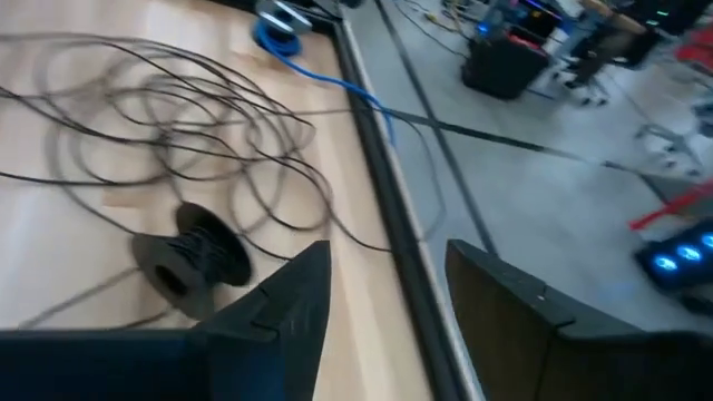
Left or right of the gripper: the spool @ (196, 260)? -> left
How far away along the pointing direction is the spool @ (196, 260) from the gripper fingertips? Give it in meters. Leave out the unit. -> 0.084
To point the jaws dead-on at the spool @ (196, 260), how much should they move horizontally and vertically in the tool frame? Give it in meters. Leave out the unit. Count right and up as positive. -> -0.102, -0.050
